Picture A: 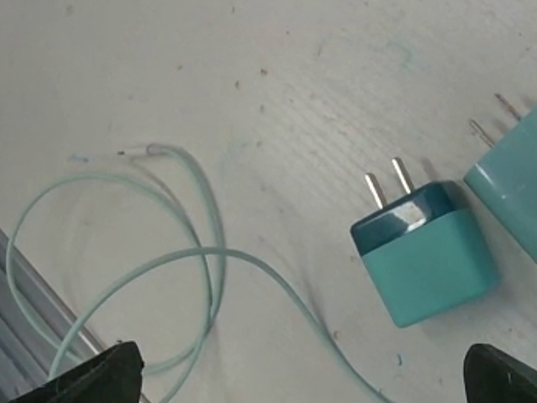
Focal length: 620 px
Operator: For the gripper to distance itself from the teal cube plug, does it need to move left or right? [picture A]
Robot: left
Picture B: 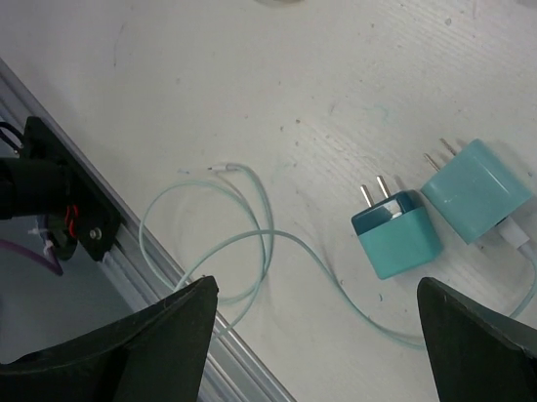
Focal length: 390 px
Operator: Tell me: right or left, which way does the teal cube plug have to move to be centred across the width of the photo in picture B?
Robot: left
